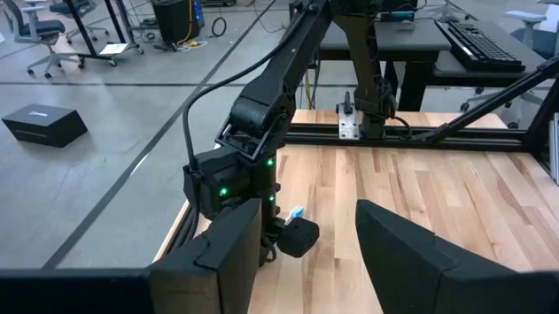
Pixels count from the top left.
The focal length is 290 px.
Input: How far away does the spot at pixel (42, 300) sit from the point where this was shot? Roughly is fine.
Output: 4 cm
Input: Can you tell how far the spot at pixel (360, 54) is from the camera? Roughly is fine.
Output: 53 cm
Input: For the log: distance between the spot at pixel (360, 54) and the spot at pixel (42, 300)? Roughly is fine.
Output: 56 cm
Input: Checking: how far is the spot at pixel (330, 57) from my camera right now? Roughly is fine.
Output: 95 cm
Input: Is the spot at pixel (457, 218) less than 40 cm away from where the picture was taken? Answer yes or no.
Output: no
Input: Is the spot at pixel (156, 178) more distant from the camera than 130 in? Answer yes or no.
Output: no
